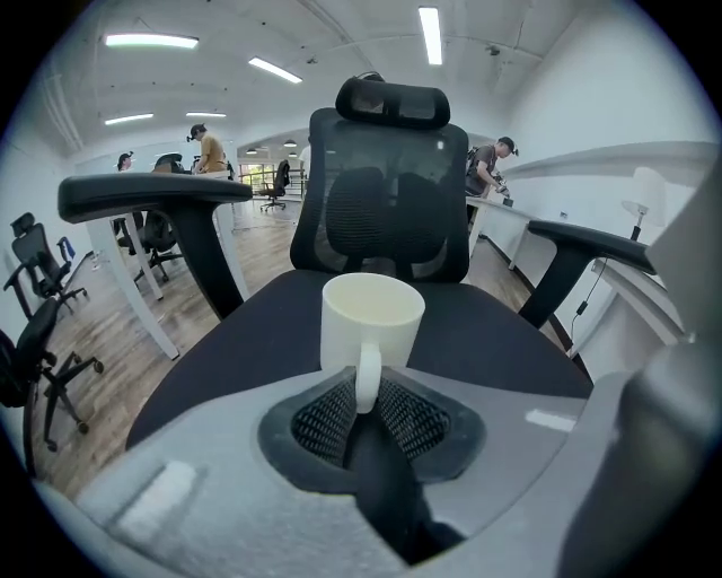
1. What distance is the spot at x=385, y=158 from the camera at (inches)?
Around 16.1 inches.
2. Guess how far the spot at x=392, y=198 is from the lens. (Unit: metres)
Around 0.415 metres.
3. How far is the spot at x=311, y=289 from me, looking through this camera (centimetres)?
Around 30.9 centimetres.
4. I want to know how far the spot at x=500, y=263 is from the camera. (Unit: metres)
Around 2.046 metres.
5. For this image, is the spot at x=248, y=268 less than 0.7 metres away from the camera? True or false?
False.
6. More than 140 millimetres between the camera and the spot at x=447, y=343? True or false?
True.
